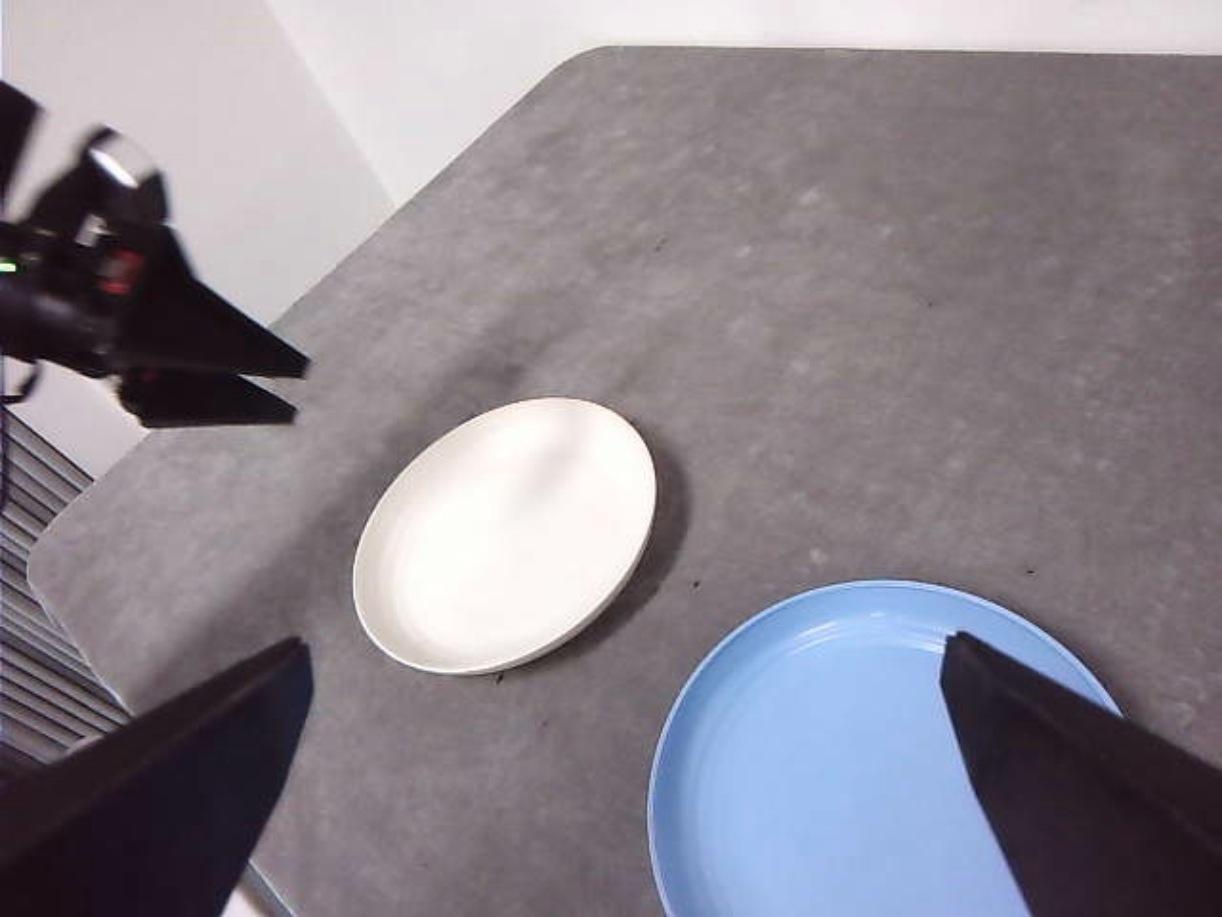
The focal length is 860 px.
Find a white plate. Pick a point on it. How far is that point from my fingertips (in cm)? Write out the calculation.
Where the fingertips would meet: at (633, 662), depth ≈ 12.3 cm
White plate: at (506, 535), depth ≈ 54.5 cm
Forward = object depth - fingertip depth = 54.5 - 12.3 = 42.2 cm
Right of the fingertips ≈ -7.7 cm
Down from the fingertips ≈ 2.1 cm
Distance = sqrt(forward^2 + right^2 + down^2) = sqrt(42.2^2 + (-7.7)^2 + 2.1^2) = 42.9 cm
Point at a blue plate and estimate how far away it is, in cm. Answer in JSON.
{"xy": [812, 791], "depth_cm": 38.1}
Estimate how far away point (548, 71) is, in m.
0.963
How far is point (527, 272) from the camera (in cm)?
72.8
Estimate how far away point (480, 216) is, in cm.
81.4
